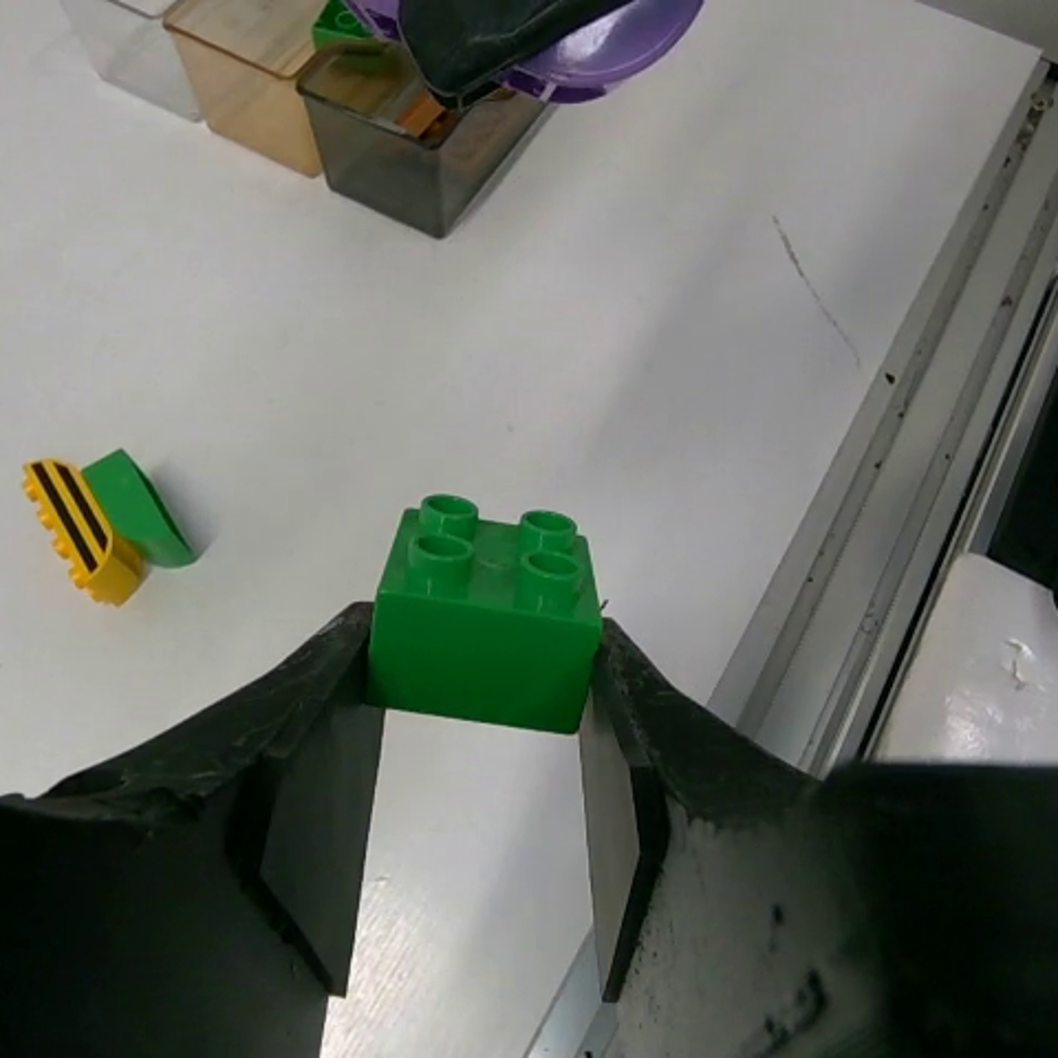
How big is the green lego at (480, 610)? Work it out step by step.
True size ≈ 3.1 cm
Edges: (378, 596), (601, 628)
Apparent size = sqrt((601 - 378)^2 + (628 - 596)^2) = 225 px
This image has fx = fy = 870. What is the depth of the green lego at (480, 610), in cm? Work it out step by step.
Depth = focal length * true size / apparent size = 870 * 3.1 / 225 = 12.0 cm
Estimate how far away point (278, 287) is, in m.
0.434
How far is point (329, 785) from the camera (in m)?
0.106
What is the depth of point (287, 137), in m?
0.443
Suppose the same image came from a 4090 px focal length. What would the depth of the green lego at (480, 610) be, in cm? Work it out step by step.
Depth = focal length * true size / apparent size = 4090 * 3.1 / 225 = 56.4 cm
